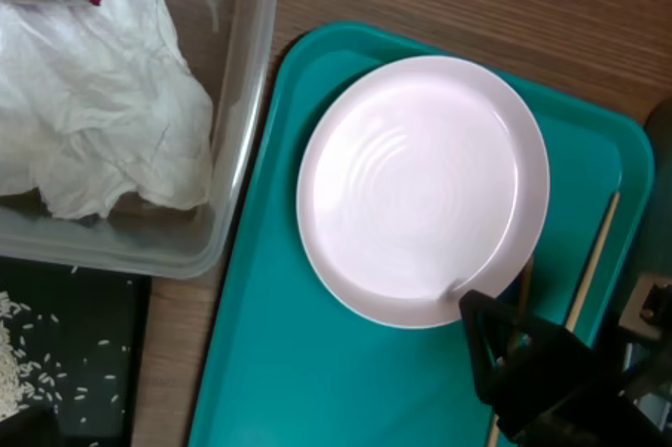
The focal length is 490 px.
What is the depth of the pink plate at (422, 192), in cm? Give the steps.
True size ≈ 18.7 cm
Opposite edges: (422, 57), (422, 327)
Size in pixels = 327 - 57 = 270 px
Depth = focal length · true size / size in pixels = 490 · 18.7 / 270 = 33.9 cm
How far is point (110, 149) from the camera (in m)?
0.29
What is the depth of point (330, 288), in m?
0.33
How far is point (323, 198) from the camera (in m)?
0.33
